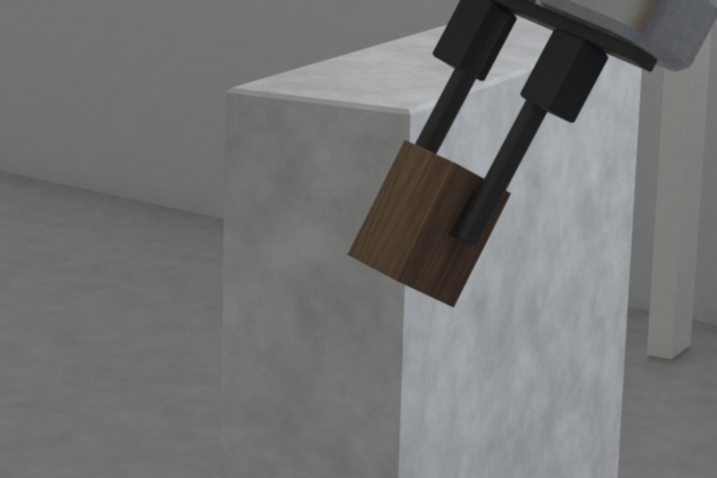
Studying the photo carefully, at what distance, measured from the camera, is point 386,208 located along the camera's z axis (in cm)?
98.9

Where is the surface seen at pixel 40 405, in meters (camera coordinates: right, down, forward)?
(-0.549, 0.288, 3.864)

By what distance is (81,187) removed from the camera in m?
5.49

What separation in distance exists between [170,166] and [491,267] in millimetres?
3187

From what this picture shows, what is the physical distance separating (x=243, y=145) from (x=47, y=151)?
3.57 metres

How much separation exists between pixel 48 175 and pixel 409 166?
4.63 metres

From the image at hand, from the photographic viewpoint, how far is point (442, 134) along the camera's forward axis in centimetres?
101.1

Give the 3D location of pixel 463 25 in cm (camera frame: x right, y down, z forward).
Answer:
(4.7, -9.6, 101.0)

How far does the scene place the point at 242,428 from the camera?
82.65 inches

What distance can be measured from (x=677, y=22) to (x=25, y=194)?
456.4 cm

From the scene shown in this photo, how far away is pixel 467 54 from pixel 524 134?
5.3 centimetres

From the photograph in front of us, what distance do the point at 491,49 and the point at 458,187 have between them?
0.242 feet

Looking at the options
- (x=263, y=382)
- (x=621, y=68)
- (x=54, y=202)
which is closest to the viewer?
(x=263, y=382)

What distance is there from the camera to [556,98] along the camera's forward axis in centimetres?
96.3

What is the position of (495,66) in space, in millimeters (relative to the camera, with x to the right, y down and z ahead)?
(134, -169, 2185)

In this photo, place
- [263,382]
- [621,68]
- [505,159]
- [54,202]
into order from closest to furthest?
[505,159], [263,382], [621,68], [54,202]

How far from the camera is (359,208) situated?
1993 millimetres

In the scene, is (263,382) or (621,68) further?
(621,68)

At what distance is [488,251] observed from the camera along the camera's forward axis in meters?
2.15

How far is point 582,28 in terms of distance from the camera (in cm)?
96.6

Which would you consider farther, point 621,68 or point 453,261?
point 621,68

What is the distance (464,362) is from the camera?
7.007ft

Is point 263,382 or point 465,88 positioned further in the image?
point 263,382
